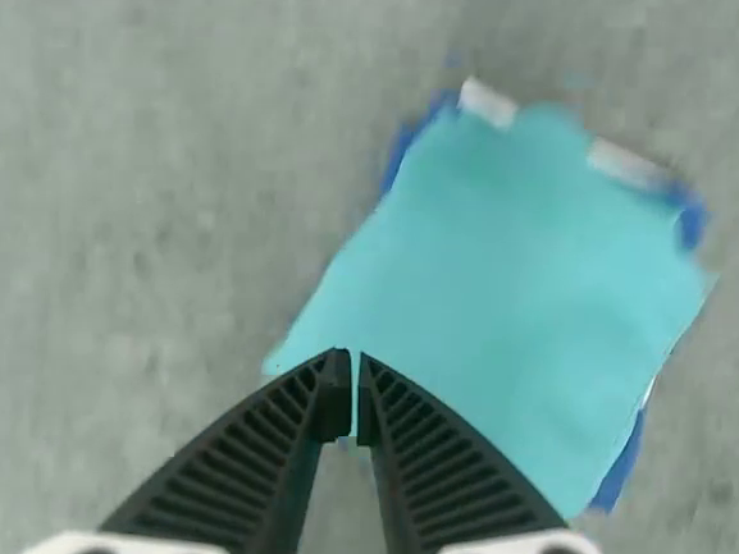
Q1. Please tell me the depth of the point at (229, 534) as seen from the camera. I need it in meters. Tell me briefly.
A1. It's about 0.081 meters away.

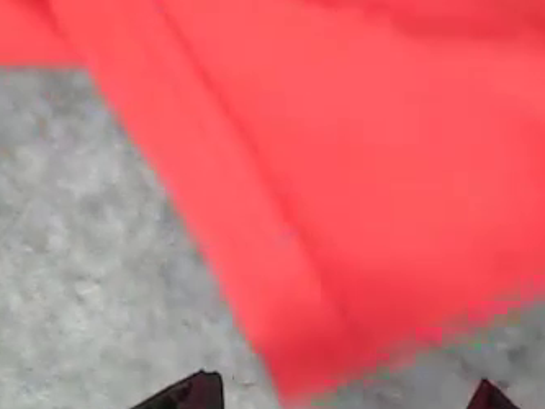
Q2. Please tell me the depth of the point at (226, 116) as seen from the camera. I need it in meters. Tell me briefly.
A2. It's about 0.135 meters away.

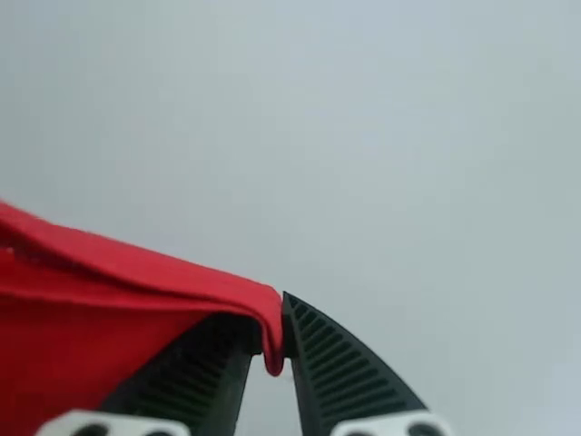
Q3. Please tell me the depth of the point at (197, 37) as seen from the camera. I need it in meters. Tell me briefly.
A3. It's about 0.261 meters away.

